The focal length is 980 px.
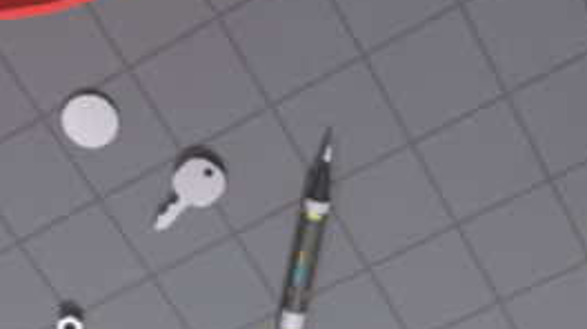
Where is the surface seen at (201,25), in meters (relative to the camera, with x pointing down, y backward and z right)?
(-0.055, -0.383, -0.036)

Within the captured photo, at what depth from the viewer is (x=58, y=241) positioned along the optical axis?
1.370ft

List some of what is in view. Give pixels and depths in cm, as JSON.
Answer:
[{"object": "key", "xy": [194, 187], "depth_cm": 40.4}, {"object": "pen", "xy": [305, 258], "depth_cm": 40.9}, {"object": "coin", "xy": [90, 121], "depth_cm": 39.6}]

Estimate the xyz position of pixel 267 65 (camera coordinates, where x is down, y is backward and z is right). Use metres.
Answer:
(-0.039, -0.389, -0.010)

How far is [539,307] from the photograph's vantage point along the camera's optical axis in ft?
1.408

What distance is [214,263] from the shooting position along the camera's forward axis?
42.1cm

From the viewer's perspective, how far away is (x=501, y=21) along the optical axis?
1.257 feet

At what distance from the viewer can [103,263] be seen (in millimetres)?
421

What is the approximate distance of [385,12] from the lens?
15.03 inches

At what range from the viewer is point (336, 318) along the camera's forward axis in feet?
1.415

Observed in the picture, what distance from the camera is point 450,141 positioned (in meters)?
0.401
